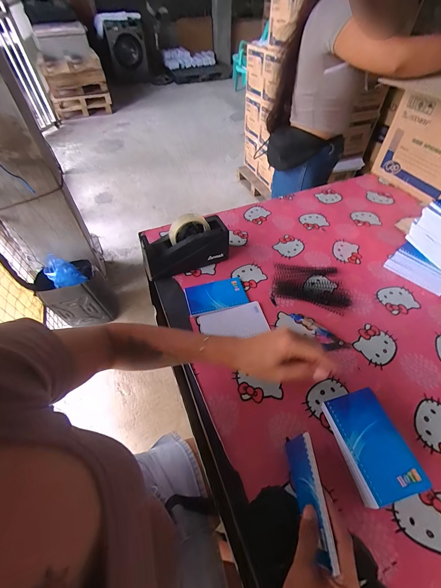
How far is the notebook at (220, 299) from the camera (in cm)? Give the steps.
Opposite edges: (186, 303), (244, 289)
Real size: about 13.1 cm
Apparent size = sqrt((244 - 186)^2 + (303 - 289)^2) = 60 px
Focal length: about 260 px
Depth = focal length * real size / apparent size = 260 * 13.1 / 60 = 56.8 cm
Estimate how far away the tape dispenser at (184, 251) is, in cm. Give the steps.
Opposite edges: (143, 258), (228, 230)
Real size: about 20.7 cm
Apparent size = sqrt((228 - 143)^2 + (258 - 230)^2) = 89 px
Depth = focal length * real size / apparent size = 260 * 20.7 / 89 = 60.5 cm
